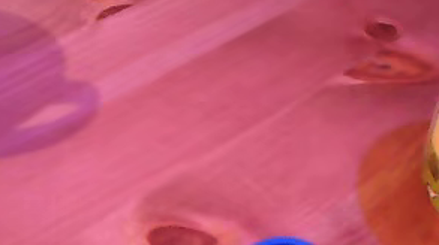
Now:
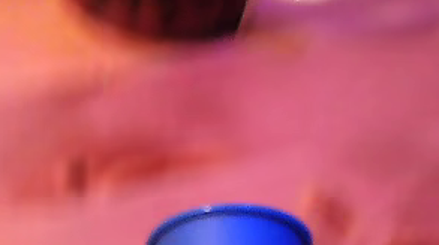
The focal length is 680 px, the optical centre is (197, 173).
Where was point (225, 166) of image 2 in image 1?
out of view
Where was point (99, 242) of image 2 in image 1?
out of view
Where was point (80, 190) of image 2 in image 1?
out of view
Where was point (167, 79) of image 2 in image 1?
out of view
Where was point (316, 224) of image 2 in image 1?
out of view
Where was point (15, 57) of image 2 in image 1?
out of view
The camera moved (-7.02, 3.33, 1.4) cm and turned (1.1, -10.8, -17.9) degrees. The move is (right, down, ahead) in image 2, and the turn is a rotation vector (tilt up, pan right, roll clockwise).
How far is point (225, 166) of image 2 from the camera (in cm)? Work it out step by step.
Match in image 1: out of view, so can't triangulate
Depth by eye ≈ 18.5 cm
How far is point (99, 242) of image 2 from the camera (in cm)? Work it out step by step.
Match in image 1: out of view, so can't triangulate
Depth by eye ≈ 16.4 cm
